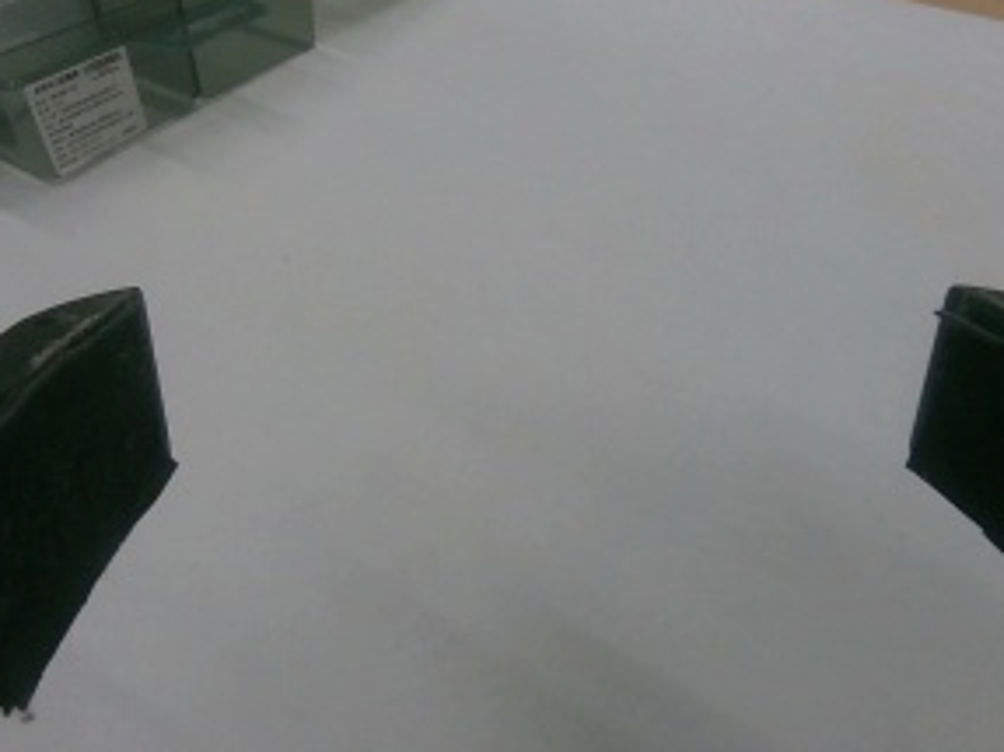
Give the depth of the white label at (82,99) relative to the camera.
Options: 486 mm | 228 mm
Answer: 228 mm
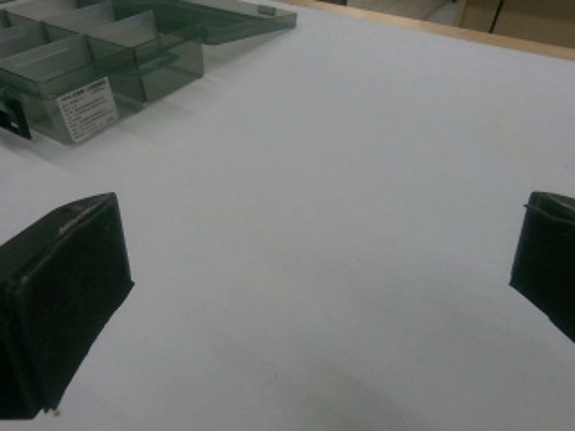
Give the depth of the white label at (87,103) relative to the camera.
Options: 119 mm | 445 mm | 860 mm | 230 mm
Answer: 230 mm
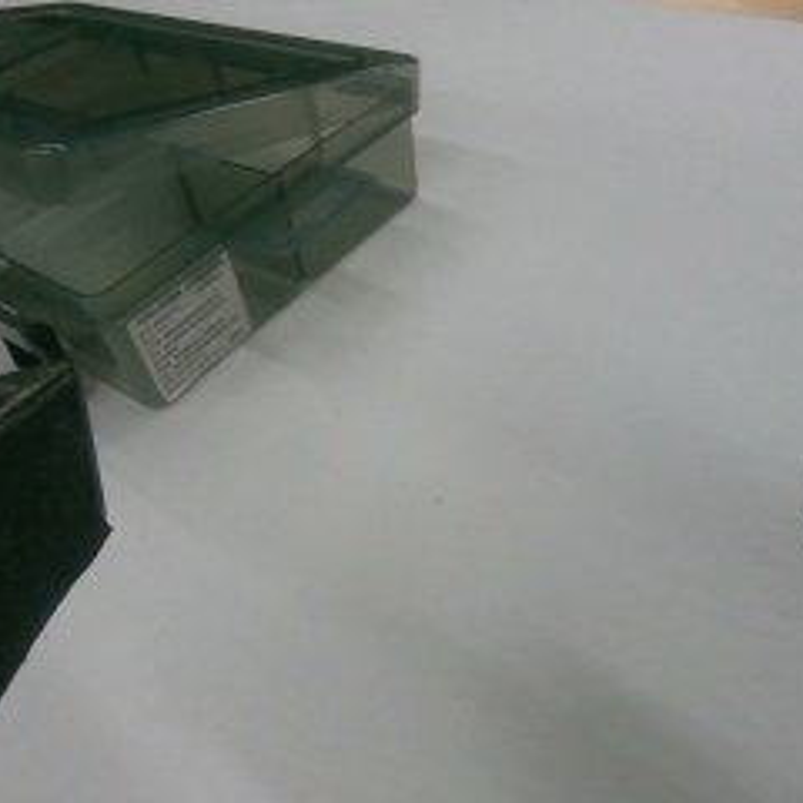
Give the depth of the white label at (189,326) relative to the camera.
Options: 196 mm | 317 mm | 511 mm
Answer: 196 mm
